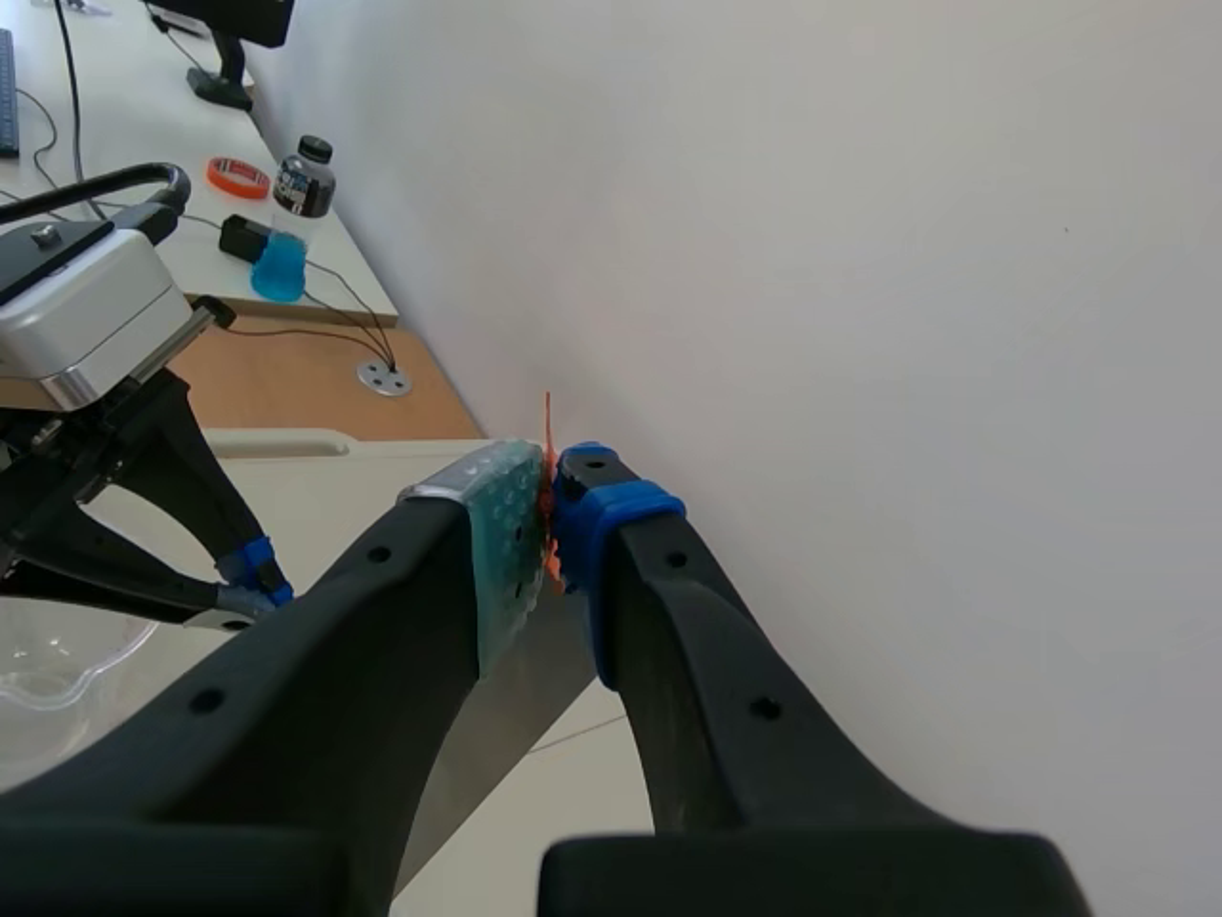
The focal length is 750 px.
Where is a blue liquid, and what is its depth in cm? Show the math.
Location: (277, 276)
Opposite edges: (277, 234), (277, 300)
Apparent span = 300 - 234 = 66 px
True span ~ 8.9 cm
Depth = focal length * true span / apparent span = 750 * 8.9 / 66 = 101.1 cm
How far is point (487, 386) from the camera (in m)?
1.031
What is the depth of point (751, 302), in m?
0.726
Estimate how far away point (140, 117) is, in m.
1.203
